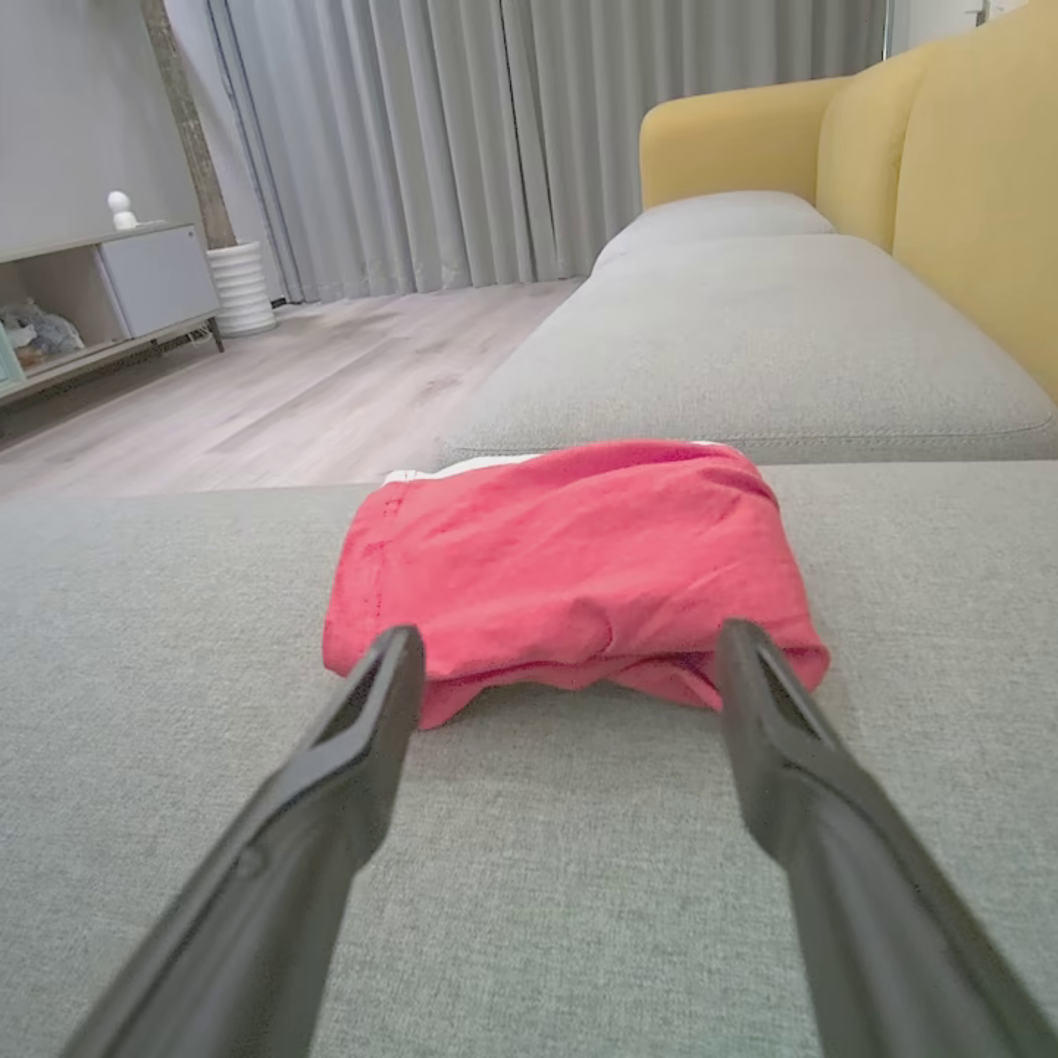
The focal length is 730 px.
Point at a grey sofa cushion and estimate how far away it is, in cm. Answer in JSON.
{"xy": [770, 343], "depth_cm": 69.0}
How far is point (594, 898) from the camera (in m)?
0.191
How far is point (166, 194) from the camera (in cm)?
300.6
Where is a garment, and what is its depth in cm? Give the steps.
Location: (567, 563)
Edges: (331, 598), (796, 565)
Apparent size = sqrt((796 - 331)^2 + (598 - 565)^2) = 466 px
Real size ≈ 16.1 cm
Depth = focal length * real size / apparent size = 730 * 16.1 / 466 = 25.2 cm
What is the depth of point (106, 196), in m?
2.719
